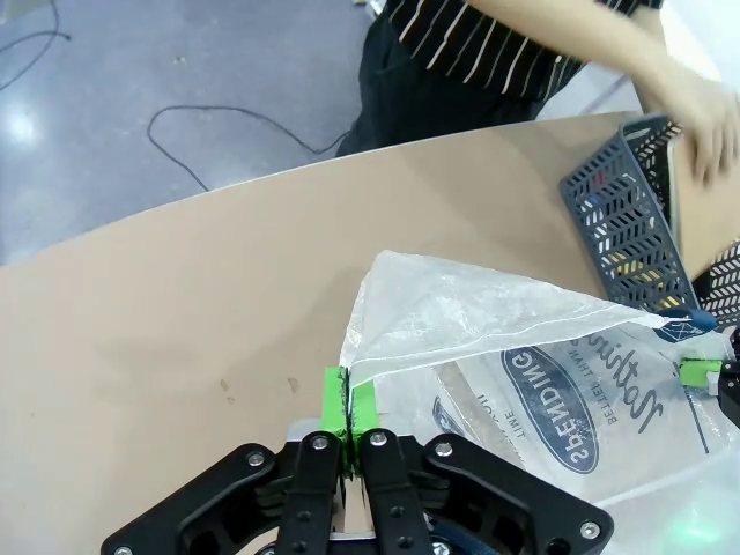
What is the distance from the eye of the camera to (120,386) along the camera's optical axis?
30.1 centimetres

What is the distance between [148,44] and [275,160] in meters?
0.82

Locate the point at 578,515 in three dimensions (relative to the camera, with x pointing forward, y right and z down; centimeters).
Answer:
(7.5, 4.3, 4.7)

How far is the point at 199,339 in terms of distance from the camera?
0.33 metres

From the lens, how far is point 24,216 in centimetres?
108.3

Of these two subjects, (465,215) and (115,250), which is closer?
(115,250)

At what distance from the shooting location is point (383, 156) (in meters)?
0.41

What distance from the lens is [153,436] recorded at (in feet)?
0.99

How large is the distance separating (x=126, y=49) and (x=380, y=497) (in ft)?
6.25

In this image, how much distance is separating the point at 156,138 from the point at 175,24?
603 mm

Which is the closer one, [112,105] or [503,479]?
[503,479]

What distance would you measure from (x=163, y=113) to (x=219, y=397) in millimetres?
1370

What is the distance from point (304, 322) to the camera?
1.170 feet

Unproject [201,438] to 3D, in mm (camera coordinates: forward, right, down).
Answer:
(312, -146, 116)

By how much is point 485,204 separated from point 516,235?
49mm

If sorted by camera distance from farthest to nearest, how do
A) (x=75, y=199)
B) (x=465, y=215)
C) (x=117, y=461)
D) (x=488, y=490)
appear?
1. (x=75, y=199)
2. (x=465, y=215)
3. (x=117, y=461)
4. (x=488, y=490)

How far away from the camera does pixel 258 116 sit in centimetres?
136.3

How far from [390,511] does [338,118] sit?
1.54m

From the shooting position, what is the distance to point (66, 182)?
1.14 meters

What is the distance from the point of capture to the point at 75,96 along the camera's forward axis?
3.910 feet

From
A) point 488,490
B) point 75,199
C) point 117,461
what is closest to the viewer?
point 488,490

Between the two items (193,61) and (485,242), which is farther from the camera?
(193,61)

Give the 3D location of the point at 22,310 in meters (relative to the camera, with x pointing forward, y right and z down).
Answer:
(0.284, -0.325, 0.011)
